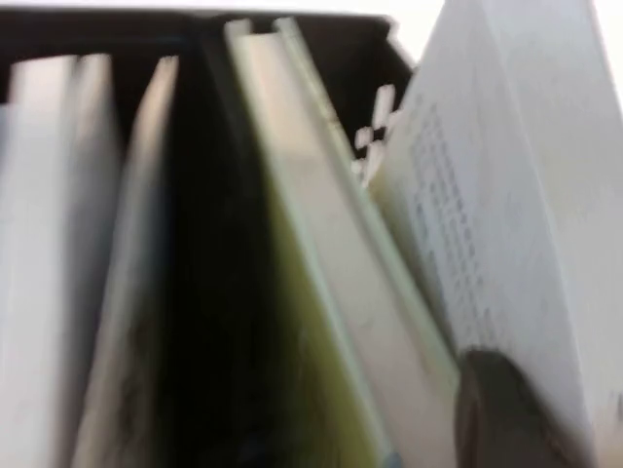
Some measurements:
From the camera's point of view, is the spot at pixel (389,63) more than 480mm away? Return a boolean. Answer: False
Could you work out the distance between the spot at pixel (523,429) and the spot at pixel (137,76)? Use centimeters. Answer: Approximately 21cm.
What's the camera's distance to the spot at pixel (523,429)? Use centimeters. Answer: Approximately 8cm.
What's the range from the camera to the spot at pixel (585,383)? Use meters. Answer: Approximately 0.08m.
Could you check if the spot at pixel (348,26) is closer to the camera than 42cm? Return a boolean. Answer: True
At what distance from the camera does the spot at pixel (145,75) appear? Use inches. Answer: Approximately 9in.
